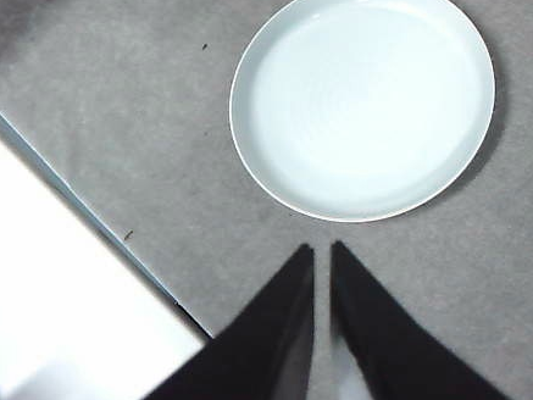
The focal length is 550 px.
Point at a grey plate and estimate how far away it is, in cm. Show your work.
Position in the image: (286, 167)
Edge pixels: (268, 193), (455, 6)
Apparent span = √((455 - 268)² + (193 - 6)²) = 264 px
Real span ≈ 18.4 cm
Distance from the camera = focal length × real span / apparent span = 550 × 18.4 / 264 = 38.3 cm
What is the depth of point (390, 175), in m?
0.368
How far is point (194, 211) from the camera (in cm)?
39.7
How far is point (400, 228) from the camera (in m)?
0.358
